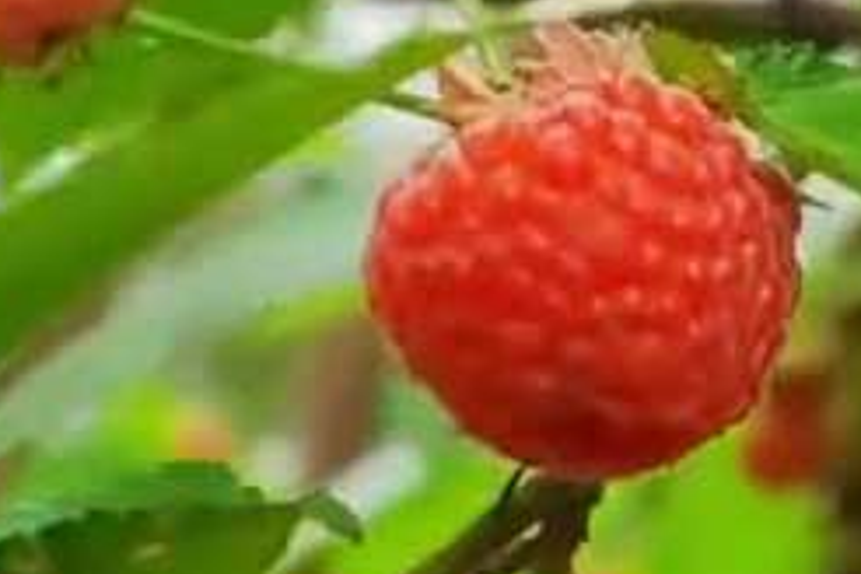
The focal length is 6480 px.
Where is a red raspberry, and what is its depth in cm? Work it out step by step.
Position in the image: (589, 264)
Endpoints: (523, 75), (670, 460)
Span in the image = √((670 − 523)² + (460 − 75)²) = 412 px
Actual span ≈ 1.8 cm
Depth = focal length × actual span / span in the image = 6480 × 1.8 / 412 = 28.3 cm
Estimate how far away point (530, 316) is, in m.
0.281
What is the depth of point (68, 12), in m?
0.288
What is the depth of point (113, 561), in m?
0.294
